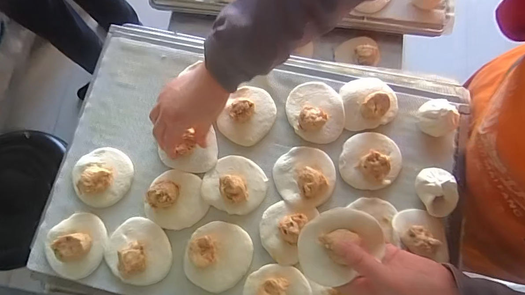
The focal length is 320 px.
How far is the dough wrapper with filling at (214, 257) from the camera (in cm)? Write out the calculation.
Endpoints: (218, 220), (218, 293)
Real span ≈ 10.3 cm
Span in pixels = 293 - 220 = 73 px
Depth = focal length * real span / span in pixels = 320 * 10.3 / 73 = 45.2 cm
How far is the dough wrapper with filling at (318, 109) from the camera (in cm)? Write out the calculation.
Endpoints: (315, 81), (315, 143)
Real span ≈ 9.6 cm
Span in pixels = 143 - 81 = 62 px
Depth = focal length * real span / span in pixels = 320 * 9.6 / 62 = 49.5 cm
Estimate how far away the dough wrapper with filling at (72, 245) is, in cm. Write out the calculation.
Endpoints: (76, 212), (76, 279)
Real span ≈ 9.6 cm
Span in pixels = 279 - 212 = 67 px
Depth = focal length * real span / span in pixels = 320 * 9.6 / 67 = 45.9 cm
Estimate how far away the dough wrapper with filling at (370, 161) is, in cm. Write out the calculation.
Endpoints: (338, 161), (402, 161)
Real span ≈ 9.5 cm
Span in pixels = 402 - 338 = 64 px
Depth = focal length * real span / span in pixels = 320 * 9.5 / 64 = 47.5 cm
